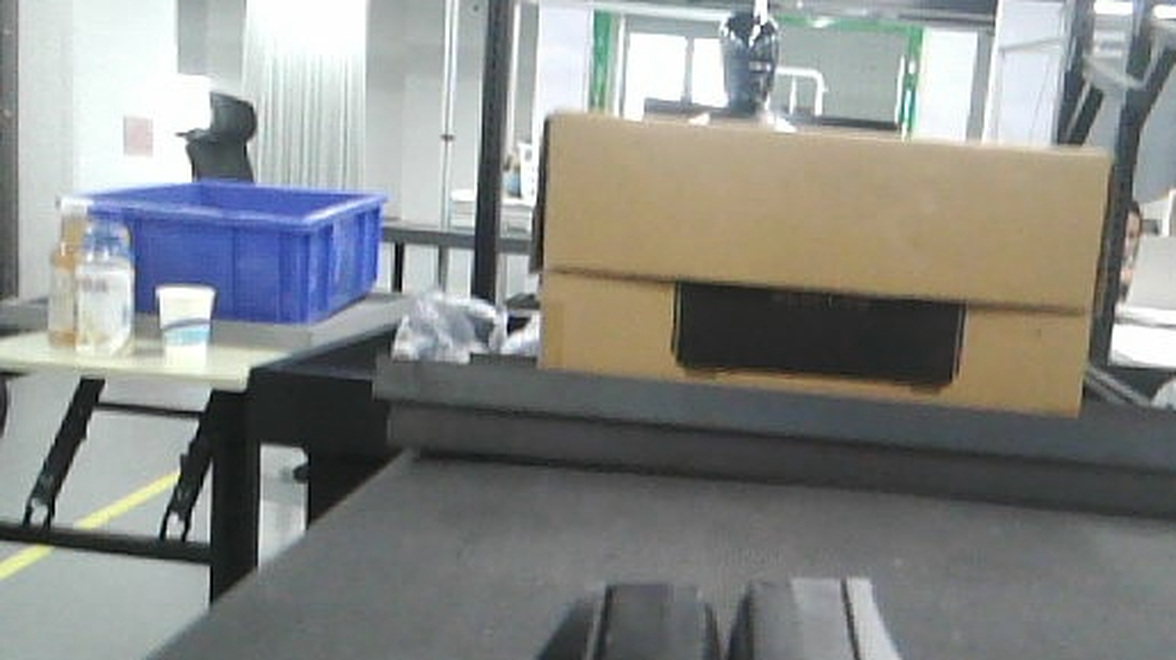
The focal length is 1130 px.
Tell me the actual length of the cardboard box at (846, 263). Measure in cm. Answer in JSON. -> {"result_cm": 45.9}
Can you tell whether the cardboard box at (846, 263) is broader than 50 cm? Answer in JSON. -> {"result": false}
